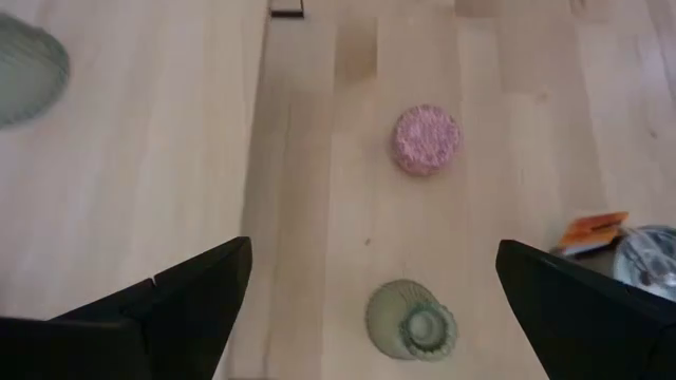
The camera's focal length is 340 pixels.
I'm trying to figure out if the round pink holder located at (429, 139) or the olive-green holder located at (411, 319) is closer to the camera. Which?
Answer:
the olive-green holder
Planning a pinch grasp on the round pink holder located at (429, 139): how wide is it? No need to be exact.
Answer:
6 centimetres
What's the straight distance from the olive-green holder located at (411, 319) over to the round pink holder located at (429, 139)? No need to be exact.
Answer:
16 centimetres
